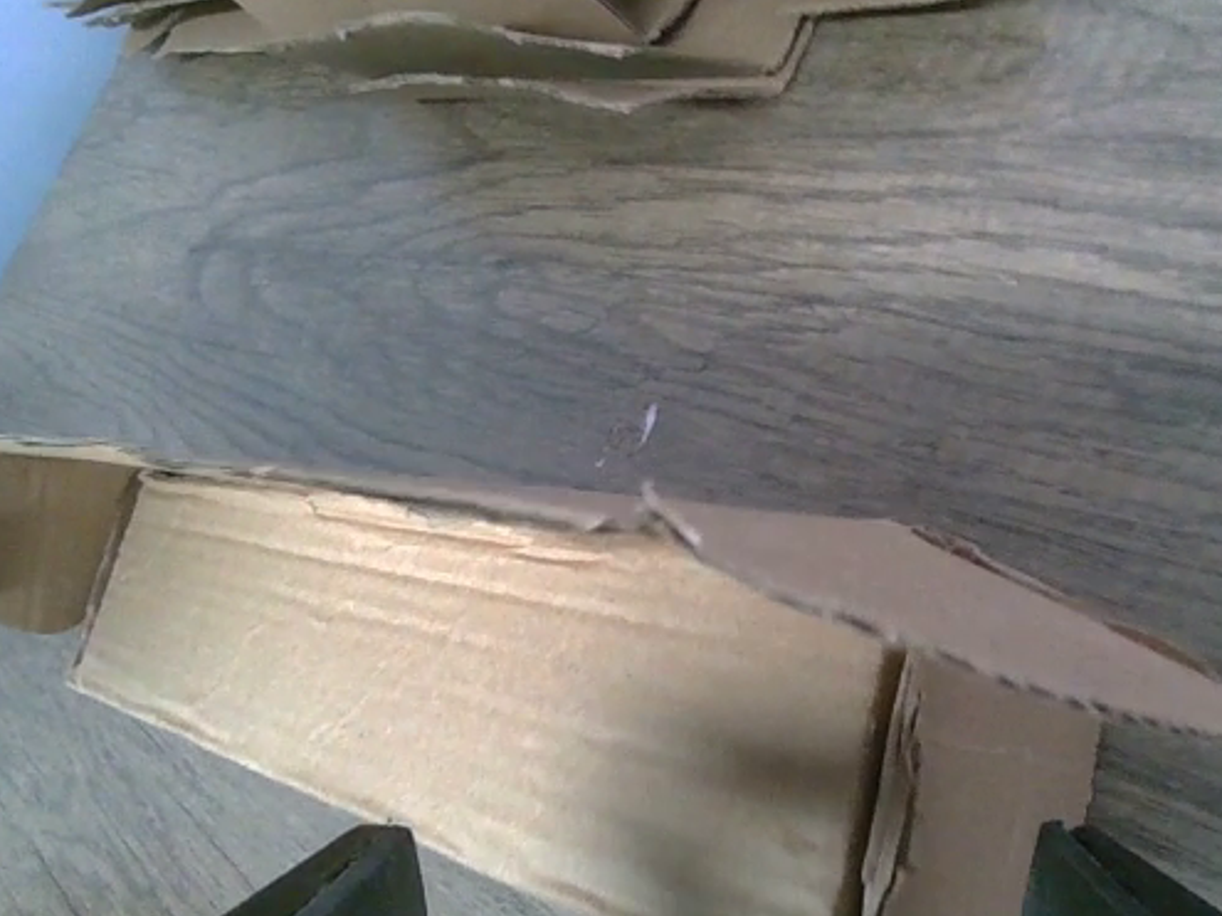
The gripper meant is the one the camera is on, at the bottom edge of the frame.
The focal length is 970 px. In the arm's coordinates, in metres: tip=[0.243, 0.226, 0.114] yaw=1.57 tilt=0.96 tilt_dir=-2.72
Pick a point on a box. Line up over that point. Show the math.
Box: at (776, 744)
Going straight down, the gripper lands at: (783, 890)
Gap right in the picture ≈ 0.000 m
Gap up in the picture ≈ 0.016 m
Picture right, in the arm's axes = (cos(yaw), sin(yaw)) = (cos(1.57), sin(1.57)) = (0.001, 1.000)
Picture up, in the arm's axes = (-sin(yaw), cos(yaw)) = (-1.000, 0.001)
Move = gap right × picture right + gap up × picture up = 0.000 × (0.001, 1.000) + 0.016 × (-1.000, 0.001) = (-0.016, 0.000) m
Target = tip + move = (0.243, 0.226) + (-0.016, 0.000) = (0.227, 0.226) m
Length of the move = √((-0.016)² + 0.000²) = 0.016 m
Lined up to begin with (within 0.02 m)? 0.016 < 0.02, so yes
